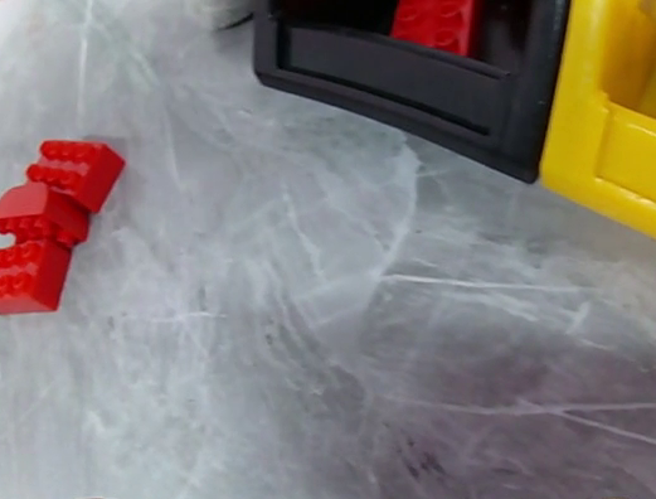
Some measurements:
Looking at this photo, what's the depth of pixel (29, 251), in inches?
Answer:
approx. 9.1 in
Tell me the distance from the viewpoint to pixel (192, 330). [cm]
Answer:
approx. 19.5 cm
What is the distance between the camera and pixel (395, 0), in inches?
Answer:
approx. 8.9 in
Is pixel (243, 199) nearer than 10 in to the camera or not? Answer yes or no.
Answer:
yes
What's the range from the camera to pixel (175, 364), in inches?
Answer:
approx. 7.5 in
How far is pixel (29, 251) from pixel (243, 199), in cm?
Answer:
approx. 11.5 cm
